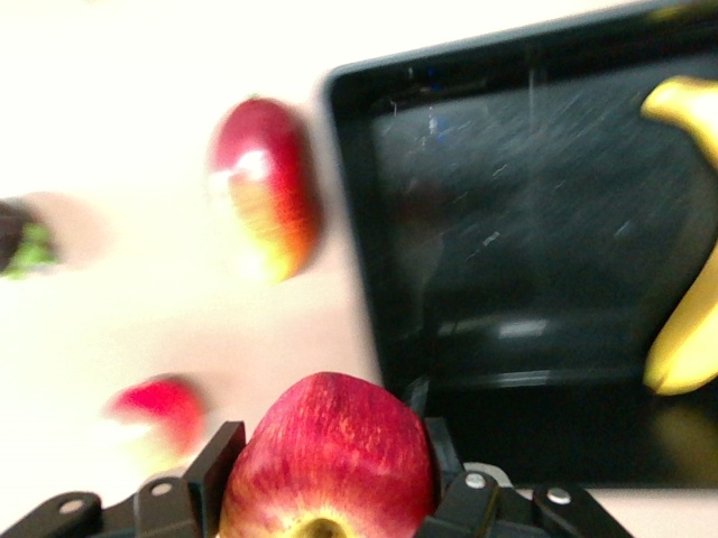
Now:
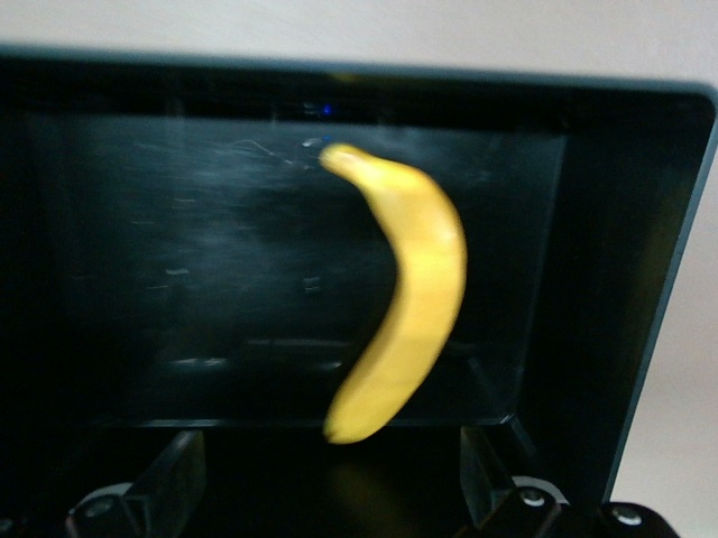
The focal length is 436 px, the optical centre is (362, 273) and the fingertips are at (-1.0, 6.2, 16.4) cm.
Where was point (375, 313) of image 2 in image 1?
[692, 256]
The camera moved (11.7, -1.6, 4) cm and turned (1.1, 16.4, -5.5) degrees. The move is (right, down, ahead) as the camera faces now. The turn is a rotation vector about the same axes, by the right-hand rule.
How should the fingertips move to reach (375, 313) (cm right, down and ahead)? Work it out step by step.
Match in image 1: (692, 256)
Lens distortion: small
With the camera's turn undone = (692, 256) rotated by (-1.1, -16.4, 5.5) degrees = (527, 288)
Disparity in x = 527 - 375 = 152 px
Pixels from centre = 527 - 362 = 165 px
Depth = (focal length * move right - pixels from centre * move ahead) / disparity = (436 * 11.7 - 165 * 4) / 152 = (5101.2 - 660) / 152 = 4441.2 / 152 = 29.2 cm
Right of the camera = (x - centre x) * depth / focal length = (375 - 362) * 29.2 / 436 = 0.9 cm
Down from the camera = (y - centre y) * depth / focal length = (313 - 273) * 29.2 / 436 = 2.7 cm
Offset = (right, down, depth) - fingertips = (0.9, 2.7, 29.2) - (-1.0, 6.2, 16.4) = (1.9, -3.5, 12.8) cm
Between the fingers? no
